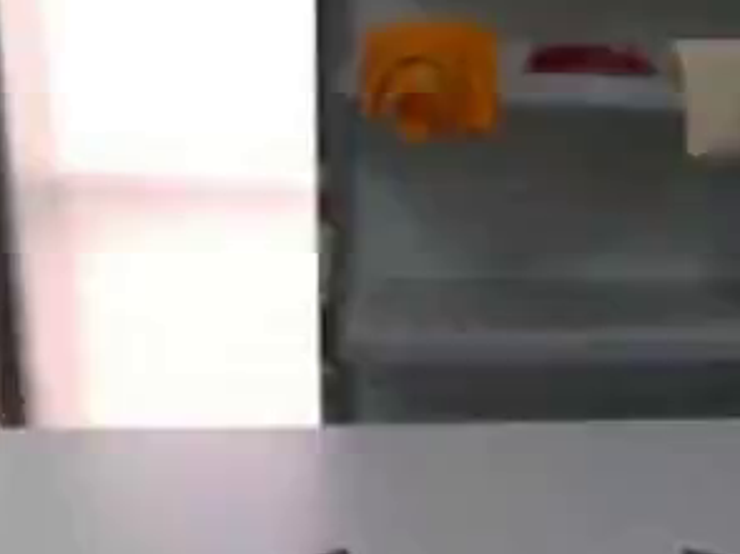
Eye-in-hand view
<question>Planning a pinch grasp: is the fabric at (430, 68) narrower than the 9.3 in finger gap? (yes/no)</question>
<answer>yes</answer>
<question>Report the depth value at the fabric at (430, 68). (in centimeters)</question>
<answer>Estimated at 108.3 cm.</answer>
